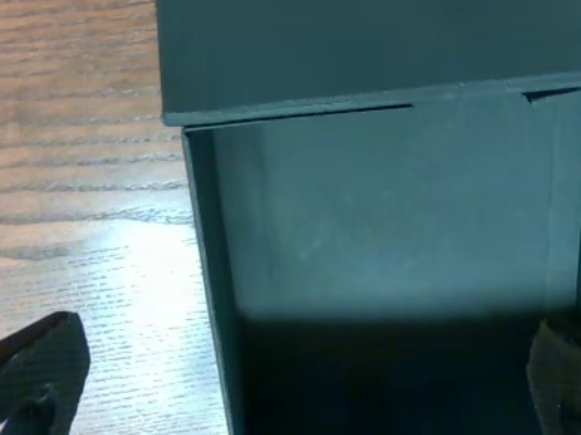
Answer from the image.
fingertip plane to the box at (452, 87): 81 mm
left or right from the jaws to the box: Right
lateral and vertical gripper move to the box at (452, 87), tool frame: Right by 48 mm; up by 27 mm
